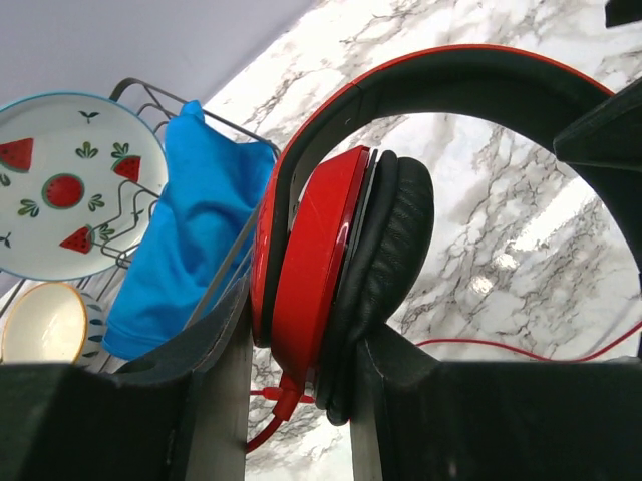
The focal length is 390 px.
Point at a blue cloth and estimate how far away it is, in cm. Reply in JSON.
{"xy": [219, 175], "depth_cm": 34.9}
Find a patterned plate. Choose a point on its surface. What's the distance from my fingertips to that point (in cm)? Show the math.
Where the fingertips would meet: at (306, 294), depth ≈ 14.9 cm
Patterned plate: at (72, 147), depth ≈ 39.7 cm
Forward = object depth - fingertip depth = 39.7 - 14.9 = 24.8 cm
Right of the fingertips ≈ -25.0 cm
Down from the fingertips ≈ -11.8 cm
Straight-line distance = sqrt(forward^2 + right^2 + down^2) = sqrt(24.8^2 + (-25.0)^2 + (-11.8)^2) = 37.1 cm
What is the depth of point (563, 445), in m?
0.03
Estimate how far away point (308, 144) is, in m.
0.16
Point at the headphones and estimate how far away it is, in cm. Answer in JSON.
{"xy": [339, 255], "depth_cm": 10.8}
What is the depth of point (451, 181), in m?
0.41
